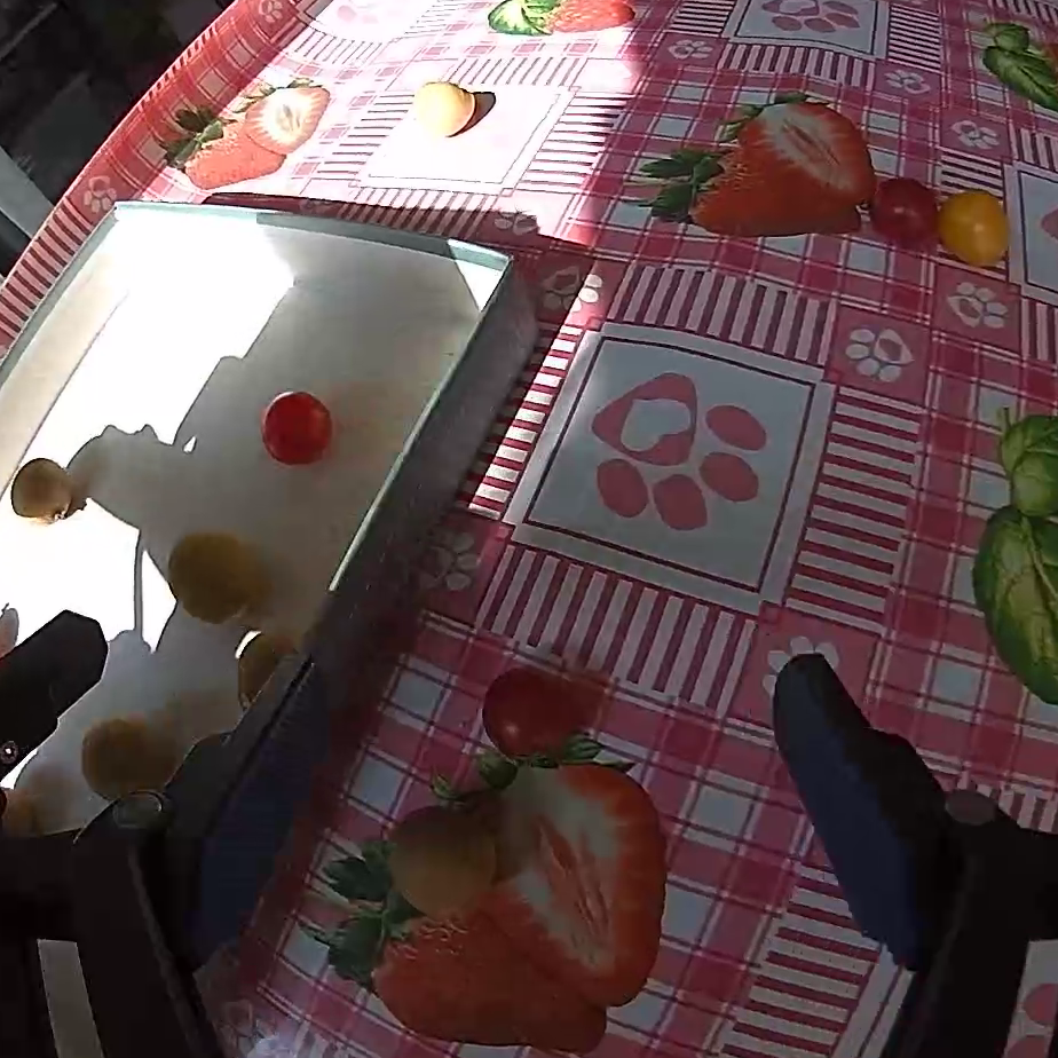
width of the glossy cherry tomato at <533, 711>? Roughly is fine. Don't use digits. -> Twenty-three millimetres.
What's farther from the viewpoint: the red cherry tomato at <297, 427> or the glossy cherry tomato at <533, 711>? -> The red cherry tomato.
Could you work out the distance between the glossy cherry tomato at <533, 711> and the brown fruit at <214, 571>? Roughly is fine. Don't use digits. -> Ninety-four millimetres.
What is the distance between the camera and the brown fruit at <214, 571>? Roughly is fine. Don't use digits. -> One hundred seventy-five millimetres.
